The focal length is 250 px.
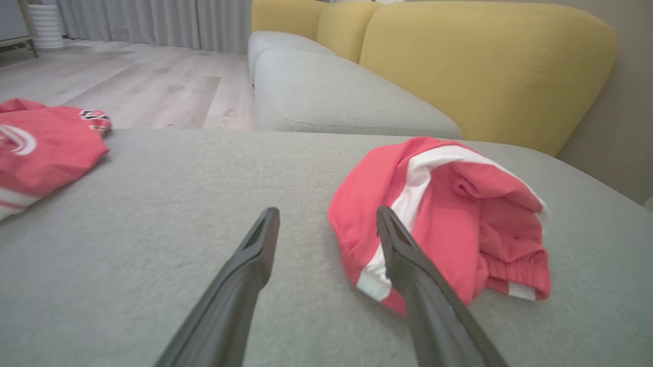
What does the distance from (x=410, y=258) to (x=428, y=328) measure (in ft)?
0.071

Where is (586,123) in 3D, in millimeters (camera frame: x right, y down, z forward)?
(778, -214, 711)

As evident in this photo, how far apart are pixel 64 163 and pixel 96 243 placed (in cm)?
11.1

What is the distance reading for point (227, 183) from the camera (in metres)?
0.250

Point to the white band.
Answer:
[416, 178]

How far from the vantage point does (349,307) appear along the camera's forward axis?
0.547 feet

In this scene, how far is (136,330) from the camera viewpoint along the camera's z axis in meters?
0.136

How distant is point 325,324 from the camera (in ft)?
0.511

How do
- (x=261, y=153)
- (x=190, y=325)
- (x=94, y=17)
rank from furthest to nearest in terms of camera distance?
(x=94, y=17), (x=261, y=153), (x=190, y=325)

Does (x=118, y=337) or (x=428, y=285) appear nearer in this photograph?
(x=428, y=285)

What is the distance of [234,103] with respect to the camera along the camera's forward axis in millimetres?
1593

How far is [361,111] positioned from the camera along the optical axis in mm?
635

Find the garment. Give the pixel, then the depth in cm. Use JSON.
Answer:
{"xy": [458, 204], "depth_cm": 17.4}

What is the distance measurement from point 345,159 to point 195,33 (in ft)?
12.027

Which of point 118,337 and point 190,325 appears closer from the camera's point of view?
point 190,325

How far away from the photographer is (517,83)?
0.624m

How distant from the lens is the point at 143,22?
2.781 metres

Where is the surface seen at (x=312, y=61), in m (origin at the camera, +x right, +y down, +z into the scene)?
(-0.064, -0.573, 1.062)

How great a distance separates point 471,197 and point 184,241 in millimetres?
212
